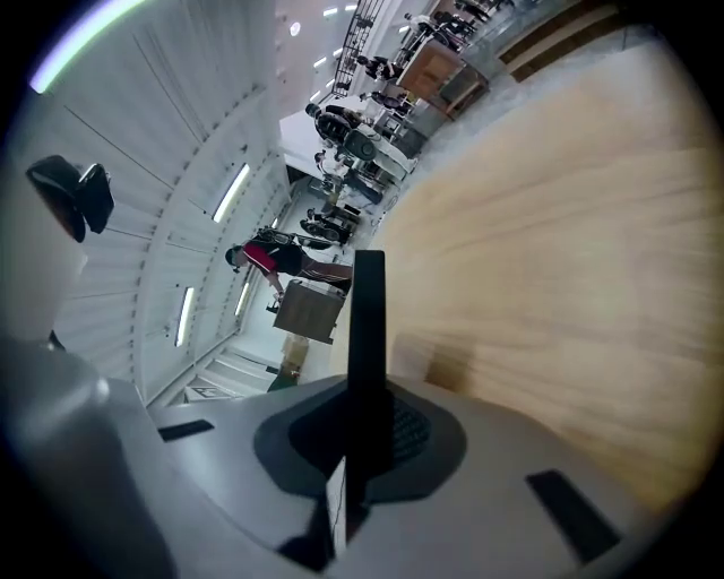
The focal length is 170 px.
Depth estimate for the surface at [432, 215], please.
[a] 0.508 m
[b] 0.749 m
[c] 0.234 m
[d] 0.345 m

c

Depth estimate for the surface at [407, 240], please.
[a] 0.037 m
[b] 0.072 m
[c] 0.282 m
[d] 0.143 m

c

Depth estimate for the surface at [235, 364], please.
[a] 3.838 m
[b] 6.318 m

a

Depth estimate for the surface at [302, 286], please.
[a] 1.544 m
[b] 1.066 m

a

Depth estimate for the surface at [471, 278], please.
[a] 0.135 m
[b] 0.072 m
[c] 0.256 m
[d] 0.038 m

a

